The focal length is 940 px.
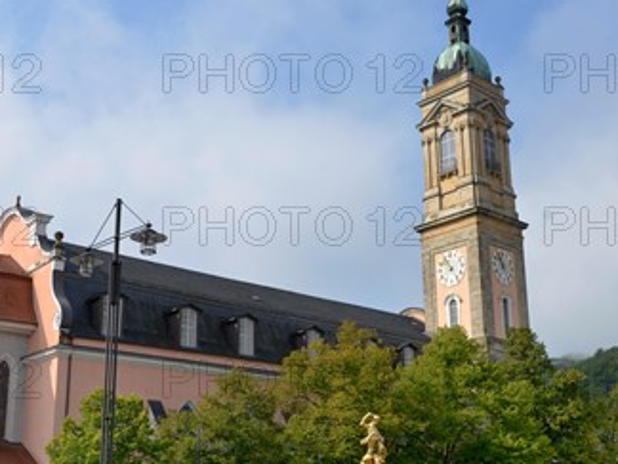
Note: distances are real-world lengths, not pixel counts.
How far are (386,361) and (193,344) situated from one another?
47.5 feet

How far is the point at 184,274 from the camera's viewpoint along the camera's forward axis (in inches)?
2408

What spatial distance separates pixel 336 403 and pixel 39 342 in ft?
56.6

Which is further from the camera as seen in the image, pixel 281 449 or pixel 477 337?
pixel 477 337

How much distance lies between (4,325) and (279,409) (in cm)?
1537

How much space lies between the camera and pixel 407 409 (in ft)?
138

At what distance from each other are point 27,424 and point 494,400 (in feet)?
76.0

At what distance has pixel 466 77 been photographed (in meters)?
67.9

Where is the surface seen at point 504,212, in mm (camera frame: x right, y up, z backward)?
(13812, 1334, -66119)

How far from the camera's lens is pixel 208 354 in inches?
2098

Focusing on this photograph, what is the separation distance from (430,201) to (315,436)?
31263mm

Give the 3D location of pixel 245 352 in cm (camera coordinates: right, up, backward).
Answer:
(-376, -711, -5552)

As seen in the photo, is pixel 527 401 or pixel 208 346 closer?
pixel 527 401

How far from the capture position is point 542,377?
163ft

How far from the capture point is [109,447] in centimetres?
1657

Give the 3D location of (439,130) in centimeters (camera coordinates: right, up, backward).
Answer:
(950, 731, -6848)

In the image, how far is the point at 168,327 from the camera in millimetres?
52869

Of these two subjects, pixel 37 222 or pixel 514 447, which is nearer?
pixel 514 447

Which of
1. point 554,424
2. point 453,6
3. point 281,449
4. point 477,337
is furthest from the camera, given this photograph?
point 453,6

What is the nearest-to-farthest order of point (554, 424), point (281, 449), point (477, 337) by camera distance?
point (281, 449), point (554, 424), point (477, 337)

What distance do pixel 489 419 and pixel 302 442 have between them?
986cm

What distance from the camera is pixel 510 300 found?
2539 inches

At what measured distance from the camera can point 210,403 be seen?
40.8m
